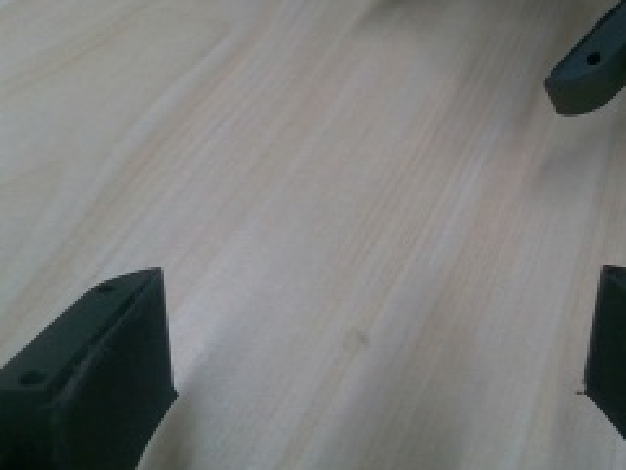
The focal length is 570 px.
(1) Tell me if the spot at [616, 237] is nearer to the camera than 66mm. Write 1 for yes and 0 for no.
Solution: 0
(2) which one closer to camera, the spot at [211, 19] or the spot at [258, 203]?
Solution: the spot at [258, 203]
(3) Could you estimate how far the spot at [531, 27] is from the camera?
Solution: approximately 212mm
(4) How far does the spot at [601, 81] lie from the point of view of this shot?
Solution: approximately 137mm
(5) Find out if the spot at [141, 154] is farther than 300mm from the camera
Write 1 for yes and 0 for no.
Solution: 0
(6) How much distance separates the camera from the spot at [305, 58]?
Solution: approximately 183mm
